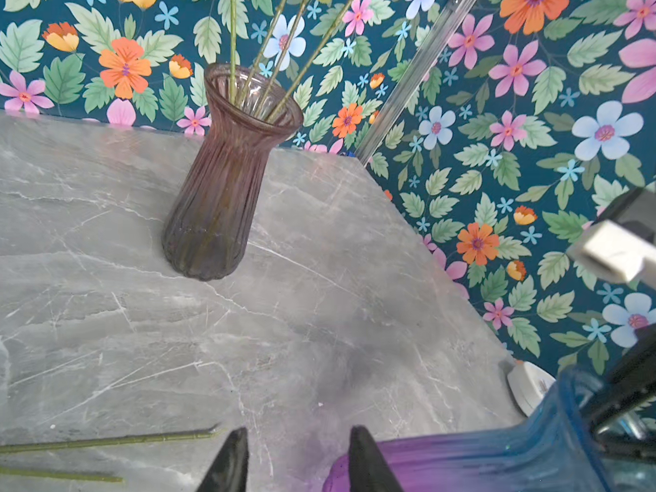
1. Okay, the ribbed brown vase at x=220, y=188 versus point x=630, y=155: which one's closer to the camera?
ribbed brown vase at x=220, y=188
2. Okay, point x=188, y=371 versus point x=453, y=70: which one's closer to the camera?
point x=188, y=371
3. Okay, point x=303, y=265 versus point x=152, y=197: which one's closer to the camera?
point x=152, y=197
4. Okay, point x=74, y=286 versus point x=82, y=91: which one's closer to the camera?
point x=74, y=286
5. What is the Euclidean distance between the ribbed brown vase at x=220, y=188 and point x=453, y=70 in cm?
68
